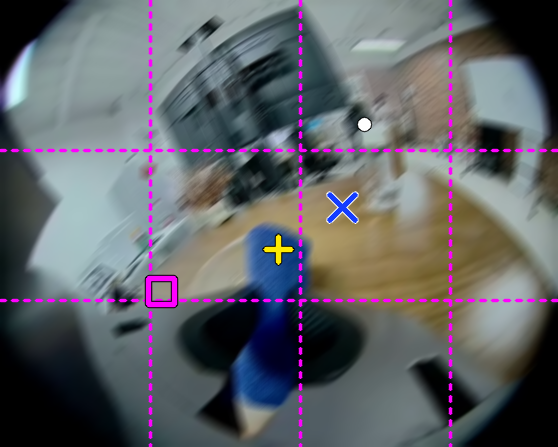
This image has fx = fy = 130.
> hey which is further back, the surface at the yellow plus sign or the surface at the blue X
The surface at the blue X
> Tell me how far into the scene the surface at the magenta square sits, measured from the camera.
~29.2cm
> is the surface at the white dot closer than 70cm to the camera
No
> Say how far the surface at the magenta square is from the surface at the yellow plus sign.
~42.7cm
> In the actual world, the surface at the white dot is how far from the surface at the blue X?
~212.3cm
